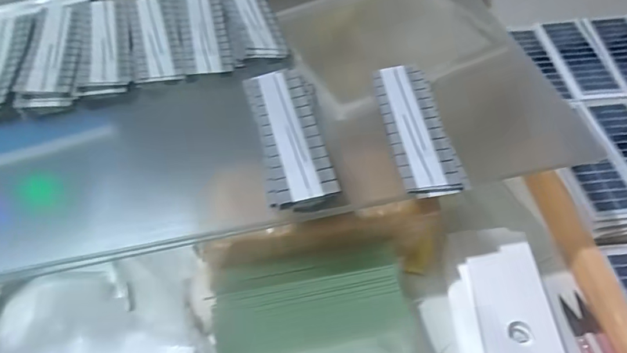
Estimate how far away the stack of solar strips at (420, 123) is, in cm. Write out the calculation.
Opposite edges: (392, 66), (440, 195)
True size ≈ 10.3 cm
Size in the image = √((440 - 392)² + (195 - 66)²) = 138 px
Focal length ≈ 430 px
Depth = focal length × true size / size in the image = 430 × 10.3 / 138 = 32.1 cm
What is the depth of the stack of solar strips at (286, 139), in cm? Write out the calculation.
Opposite edges: (270, 72), (309, 209)
True size ≈ 10.3 cm
Size in the image = √((309 - 270)² + (209 - 72)²) = 142 px
Depth = focal length × true size / size in the image = 430 × 10.3 / 142 = 31.2 cm
